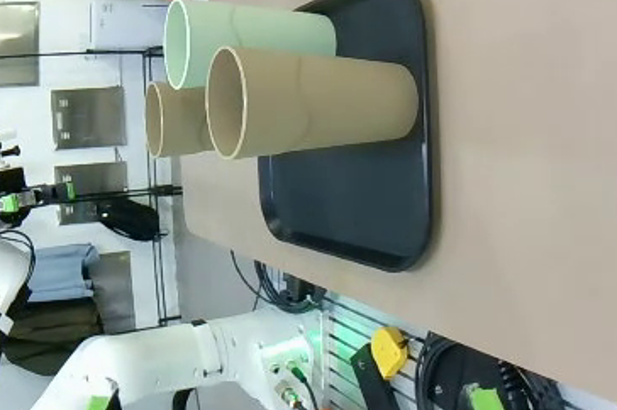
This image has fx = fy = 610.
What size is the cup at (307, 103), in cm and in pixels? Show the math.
Actual span ≈ 17.2 cm
Endpoints: (207, 103), (417, 103)
Apparent span = 417 - 207 = 210 px
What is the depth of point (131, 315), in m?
4.400
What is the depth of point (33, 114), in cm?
400.1
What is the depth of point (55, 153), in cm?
410.2
